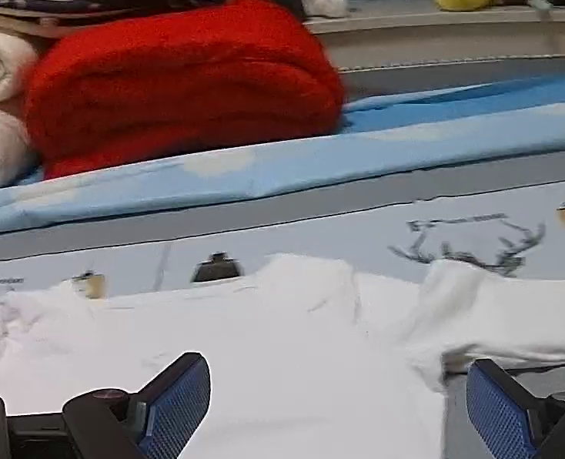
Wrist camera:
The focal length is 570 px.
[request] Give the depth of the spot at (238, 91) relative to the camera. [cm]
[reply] about 98.3cm
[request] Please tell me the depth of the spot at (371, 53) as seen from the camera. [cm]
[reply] about 148.4cm
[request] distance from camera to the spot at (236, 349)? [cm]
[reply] about 52.9cm
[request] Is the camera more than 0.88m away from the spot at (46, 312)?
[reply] no
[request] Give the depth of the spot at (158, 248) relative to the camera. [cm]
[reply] about 74.8cm
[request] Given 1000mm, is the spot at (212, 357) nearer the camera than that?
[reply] yes
